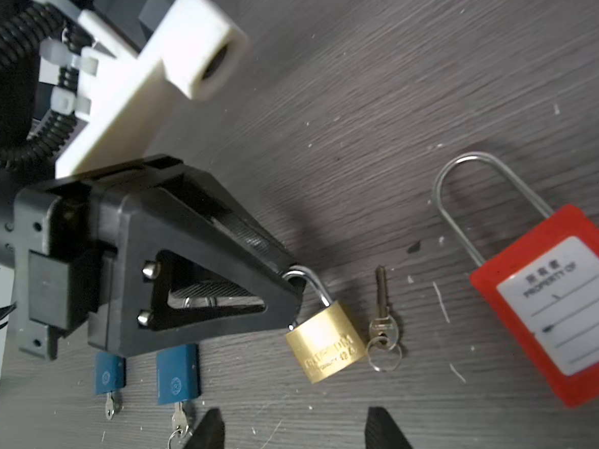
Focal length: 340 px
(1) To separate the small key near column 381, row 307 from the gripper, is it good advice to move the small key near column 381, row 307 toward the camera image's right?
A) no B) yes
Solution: B) yes
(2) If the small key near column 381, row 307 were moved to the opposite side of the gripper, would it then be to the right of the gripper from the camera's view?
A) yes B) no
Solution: B) no
